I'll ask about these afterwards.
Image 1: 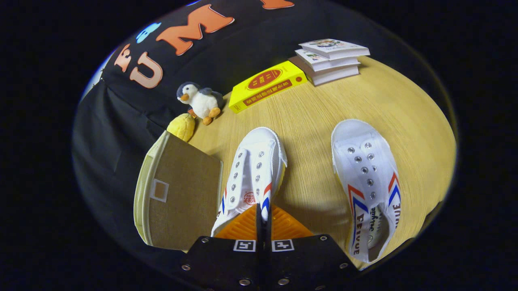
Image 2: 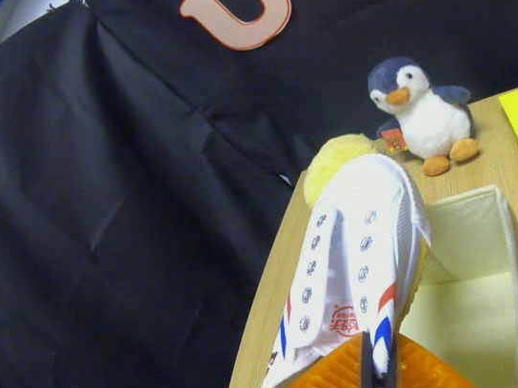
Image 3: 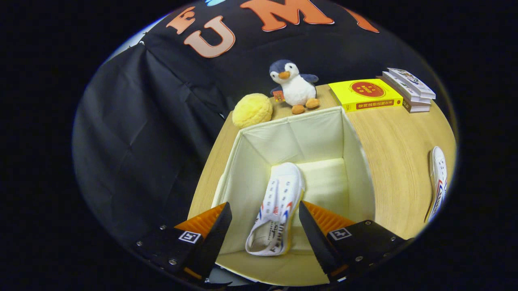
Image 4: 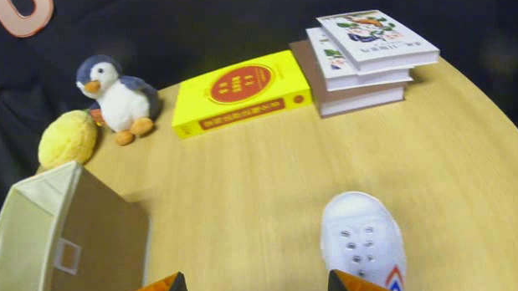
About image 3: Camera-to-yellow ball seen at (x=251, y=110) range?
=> Estimated at 0.421 m.
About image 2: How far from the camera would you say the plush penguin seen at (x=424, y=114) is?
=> About 0.416 m.
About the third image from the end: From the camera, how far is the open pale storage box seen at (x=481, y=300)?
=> Around 0.250 m.
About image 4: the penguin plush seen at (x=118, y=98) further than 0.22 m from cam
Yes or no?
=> yes
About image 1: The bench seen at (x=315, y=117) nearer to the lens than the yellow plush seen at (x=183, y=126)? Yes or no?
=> yes
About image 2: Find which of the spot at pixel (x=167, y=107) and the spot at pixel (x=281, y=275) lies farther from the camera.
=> I think the spot at pixel (x=167, y=107).
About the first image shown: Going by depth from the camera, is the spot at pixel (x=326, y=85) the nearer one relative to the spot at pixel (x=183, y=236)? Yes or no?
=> no
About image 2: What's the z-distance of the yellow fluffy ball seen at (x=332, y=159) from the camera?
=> Close to 0.513 m.
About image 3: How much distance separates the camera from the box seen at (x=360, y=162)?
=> Somewhere near 0.132 m.
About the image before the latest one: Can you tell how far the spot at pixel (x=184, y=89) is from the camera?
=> Depth: 0.670 m.
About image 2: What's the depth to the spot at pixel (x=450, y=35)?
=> I'd estimate 0.478 m.
